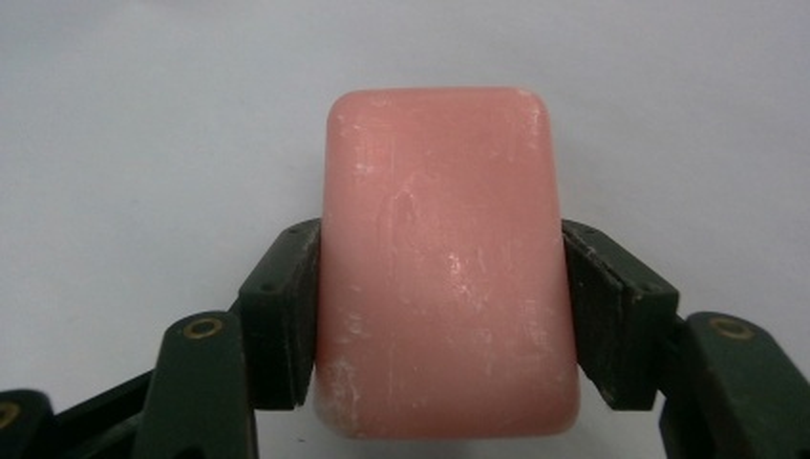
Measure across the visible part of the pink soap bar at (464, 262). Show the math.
Actual size ~ 4.6 cm
Edges: (321, 262), (564, 262)
Size in the image = 564 - 321 = 243 px
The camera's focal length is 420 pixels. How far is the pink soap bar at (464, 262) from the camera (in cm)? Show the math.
Depth = focal length * actual size / size in the image = 420 * 4.6 / 243 = 8.0 cm
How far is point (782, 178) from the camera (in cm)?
12.8
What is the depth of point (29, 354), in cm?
12.2
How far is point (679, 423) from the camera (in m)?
0.061
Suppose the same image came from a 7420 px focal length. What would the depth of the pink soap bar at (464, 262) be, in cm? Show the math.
Depth = focal length * actual size / size in the image = 7420 * 4.6 / 243 = 140.5 cm
